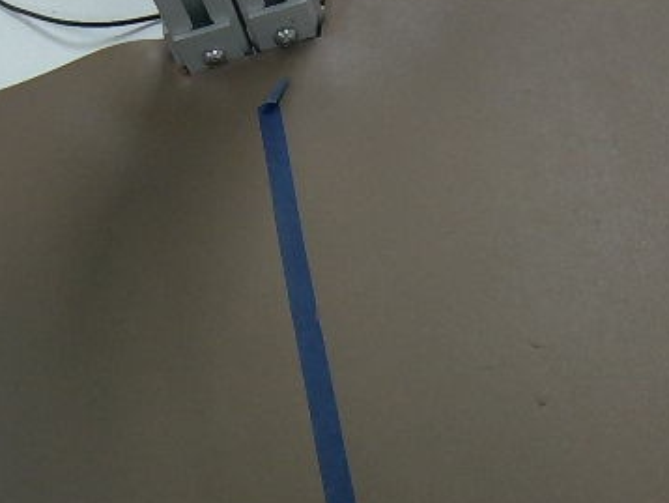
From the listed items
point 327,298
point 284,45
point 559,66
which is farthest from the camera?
point 284,45

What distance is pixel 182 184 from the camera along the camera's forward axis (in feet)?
1.209

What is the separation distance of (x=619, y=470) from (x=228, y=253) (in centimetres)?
16.7

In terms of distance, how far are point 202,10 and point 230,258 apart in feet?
0.347

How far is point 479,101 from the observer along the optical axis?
0.359 meters

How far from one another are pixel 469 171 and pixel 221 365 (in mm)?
123

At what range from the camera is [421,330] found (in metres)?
0.314

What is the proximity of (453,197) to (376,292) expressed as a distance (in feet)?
0.162

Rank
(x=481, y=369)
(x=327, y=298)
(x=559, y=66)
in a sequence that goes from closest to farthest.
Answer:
(x=481, y=369) < (x=327, y=298) < (x=559, y=66)

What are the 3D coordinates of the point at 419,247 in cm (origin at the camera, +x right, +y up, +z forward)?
(3.2, 0.1, 33.1)

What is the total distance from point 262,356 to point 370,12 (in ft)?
0.550

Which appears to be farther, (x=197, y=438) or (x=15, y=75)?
(x=15, y=75)

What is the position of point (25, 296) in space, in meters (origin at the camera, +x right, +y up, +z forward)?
(-0.128, -0.019, 0.356)

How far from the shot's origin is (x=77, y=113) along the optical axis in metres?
0.400

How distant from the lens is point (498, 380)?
0.299 meters

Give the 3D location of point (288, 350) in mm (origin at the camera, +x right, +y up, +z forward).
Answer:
(-17, -37, 320)

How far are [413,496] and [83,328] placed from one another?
5.88 inches

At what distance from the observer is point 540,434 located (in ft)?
0.939

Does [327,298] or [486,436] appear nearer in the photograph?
[486,436]

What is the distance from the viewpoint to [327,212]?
34.7 cm

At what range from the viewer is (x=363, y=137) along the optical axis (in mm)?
361

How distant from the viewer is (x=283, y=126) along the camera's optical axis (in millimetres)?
373

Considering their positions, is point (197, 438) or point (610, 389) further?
point (197, 438)
